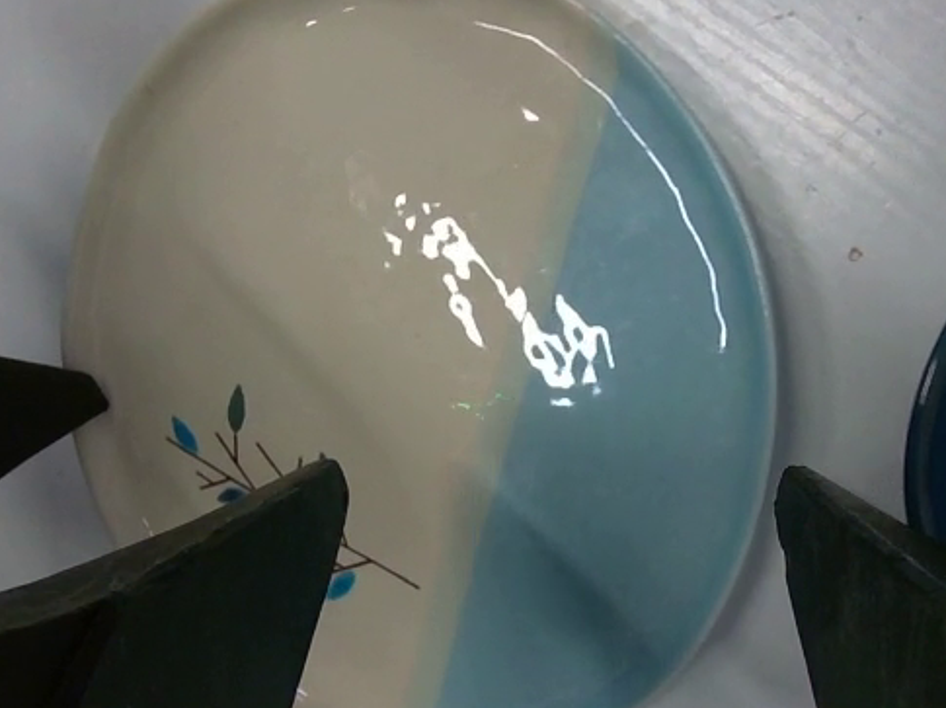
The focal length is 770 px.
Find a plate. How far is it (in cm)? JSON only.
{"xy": [410, 233], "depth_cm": 19.5}
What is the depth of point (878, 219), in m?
0.157
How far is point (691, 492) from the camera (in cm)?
17.8
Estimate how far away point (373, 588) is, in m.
0.214
